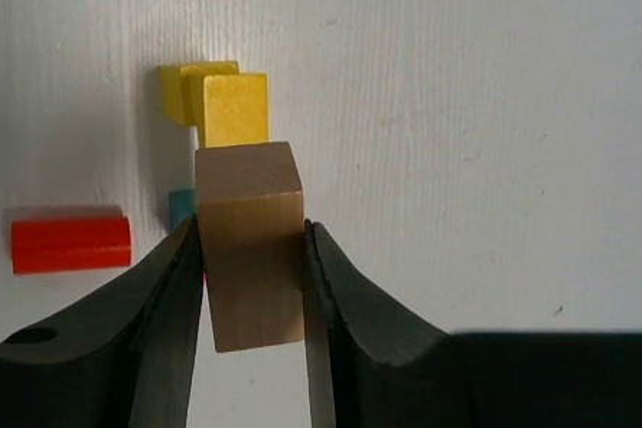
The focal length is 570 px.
Query: How long is the red cylinder at 84,241, measured along its longest visible side, in centimetres? Answer in a sentence.
Result: Measured along its longest side, the red cylinder at 84,241 is about 5.0 centimeters.
Query: Planning a pinch grasp on the red cylinder at 84,241: how wide is it, in centimetres? Answer in a sentence.
Result: A grasp on the red cylinder at 84,241 requires a jaw opening of about 2.3 centimeters.
Query: What's the camera's distance to the plain tan wooden block at 247,183, in centimetres? Answer in a sentence.
Result: The plain tan wooden block at 247,183 appears at a camera distance of 13.1 centimeters.
